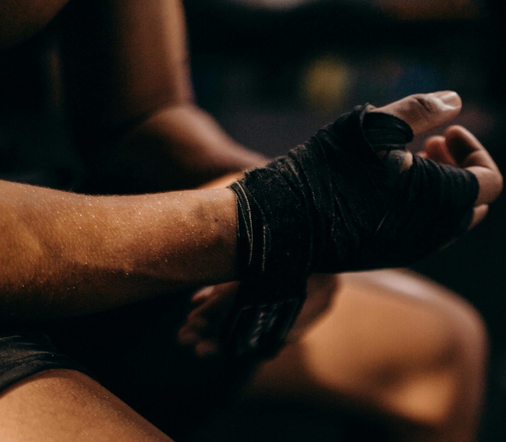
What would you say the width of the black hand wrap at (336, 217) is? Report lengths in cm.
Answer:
The black hand wrap at (336, 217): about 9.6 centimeters.
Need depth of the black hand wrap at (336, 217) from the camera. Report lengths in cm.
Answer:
Somewhere near 41.8 centimeters.
